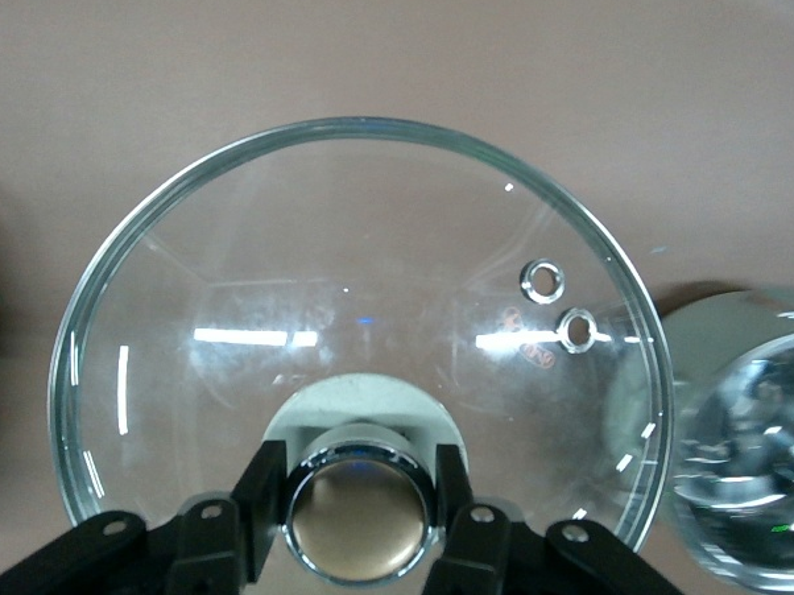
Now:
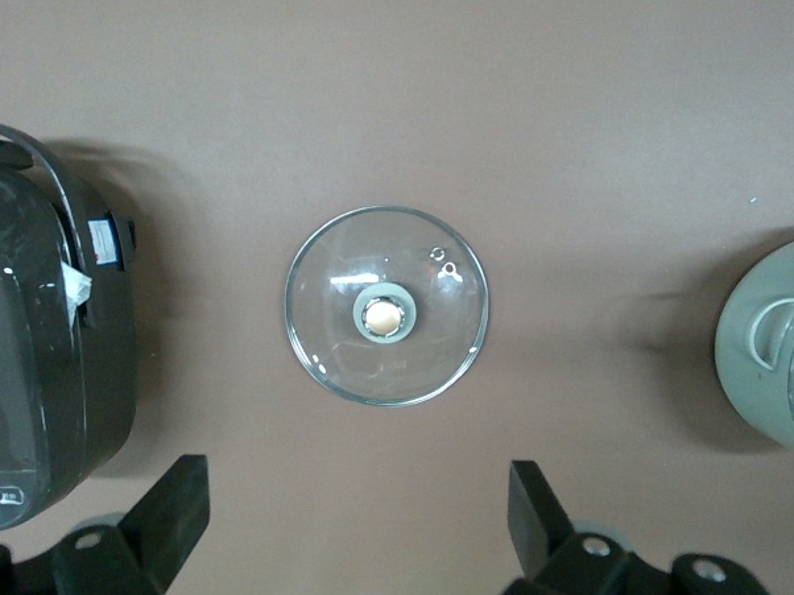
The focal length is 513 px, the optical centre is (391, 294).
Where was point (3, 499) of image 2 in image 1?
out of view
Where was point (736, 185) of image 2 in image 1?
[639, 231]
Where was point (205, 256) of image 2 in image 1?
[29, 288]
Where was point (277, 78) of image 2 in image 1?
[108, 83]
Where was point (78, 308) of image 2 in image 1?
out of view
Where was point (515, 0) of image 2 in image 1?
[388, 3]
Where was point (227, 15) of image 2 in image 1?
[44, 2]
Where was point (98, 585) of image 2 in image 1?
on the gripper
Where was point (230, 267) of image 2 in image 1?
[59, 301]
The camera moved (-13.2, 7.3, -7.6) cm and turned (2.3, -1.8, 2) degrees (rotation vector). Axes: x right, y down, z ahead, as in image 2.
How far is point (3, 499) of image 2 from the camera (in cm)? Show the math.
Same point in image 1: out of view, so can't triangulate
Depth by eye ≈ 46.6 cm
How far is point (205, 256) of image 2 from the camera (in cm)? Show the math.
Same point in image 1: (29, 288)
Lens distortion: small
With the camera's turn undone = (29, 288) rotated by (-2.3, 1.8, -2) degrees = (53, 321)
Disparity in x = 53 − 205 = -152 px
Pixels from centre = 53 − 391 = -338 px
Depth = (focal length × move right − pixels from centre × move ahead) ÷ disparity = (513 × (-13.2) − (-338) × (-7.6)) ÷ (-152) = (-6771.6 − 2568.8) ÷ (-152) = -9340.4 ÷ (-152) = 61.4 cm
